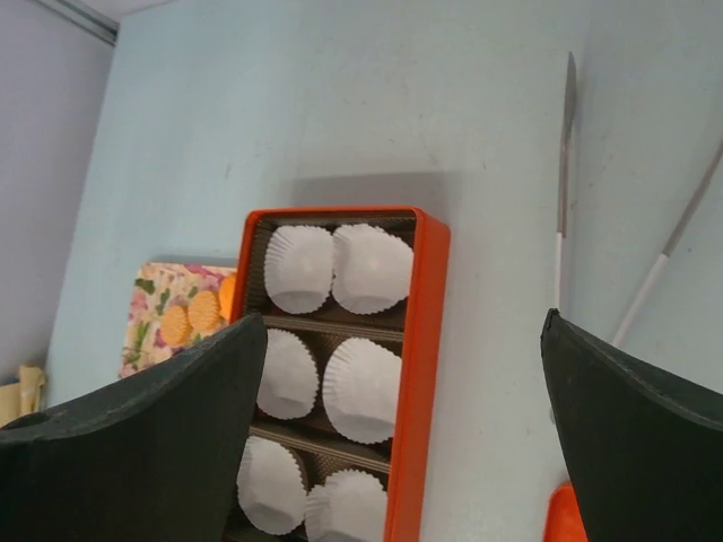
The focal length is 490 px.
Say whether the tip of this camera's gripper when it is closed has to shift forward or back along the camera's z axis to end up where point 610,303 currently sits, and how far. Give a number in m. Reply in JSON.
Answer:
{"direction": "forward", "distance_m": 0.203}

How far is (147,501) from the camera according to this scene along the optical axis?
0.086 m

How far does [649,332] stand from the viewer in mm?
334

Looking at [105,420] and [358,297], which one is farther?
[358,297]

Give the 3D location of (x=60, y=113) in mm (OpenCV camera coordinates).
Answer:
(-473, -249, 812)

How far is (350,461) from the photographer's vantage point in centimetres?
40.9

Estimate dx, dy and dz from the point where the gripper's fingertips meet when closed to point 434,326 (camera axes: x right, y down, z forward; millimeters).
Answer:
(50, 31, 265)

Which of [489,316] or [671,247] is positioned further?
[489,316]

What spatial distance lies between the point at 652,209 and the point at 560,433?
289 millimetres

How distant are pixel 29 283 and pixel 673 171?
880 millimetres

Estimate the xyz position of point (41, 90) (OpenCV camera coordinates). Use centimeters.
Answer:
(-48.7, -27.6, 78.9)

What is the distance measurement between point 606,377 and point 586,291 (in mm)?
293

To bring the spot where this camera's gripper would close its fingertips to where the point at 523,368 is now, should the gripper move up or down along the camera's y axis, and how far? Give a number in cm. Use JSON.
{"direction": "down", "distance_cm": 6.2}

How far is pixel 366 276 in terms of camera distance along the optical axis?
1.504 feet

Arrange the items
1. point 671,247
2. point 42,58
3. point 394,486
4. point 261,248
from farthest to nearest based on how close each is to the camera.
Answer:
1. point 42,58
2. point 261,248
3. point 394,486
4. point 671,247

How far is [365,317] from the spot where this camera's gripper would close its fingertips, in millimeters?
312

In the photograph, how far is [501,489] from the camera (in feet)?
1.232

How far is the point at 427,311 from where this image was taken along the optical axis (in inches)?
15.83

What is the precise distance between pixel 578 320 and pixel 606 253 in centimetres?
5.6

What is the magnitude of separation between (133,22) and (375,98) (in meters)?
0.514

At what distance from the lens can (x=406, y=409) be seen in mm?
379

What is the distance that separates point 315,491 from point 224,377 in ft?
1.216

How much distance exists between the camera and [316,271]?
490 mm

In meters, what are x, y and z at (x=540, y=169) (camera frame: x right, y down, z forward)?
(0.152, -0.085, 0.399)

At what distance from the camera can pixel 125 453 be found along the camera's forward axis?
7.9 centimetres

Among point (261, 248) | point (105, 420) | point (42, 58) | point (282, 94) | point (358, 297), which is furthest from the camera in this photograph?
point (42, 58)

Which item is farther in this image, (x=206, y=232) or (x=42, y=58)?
(x=42, y=58)
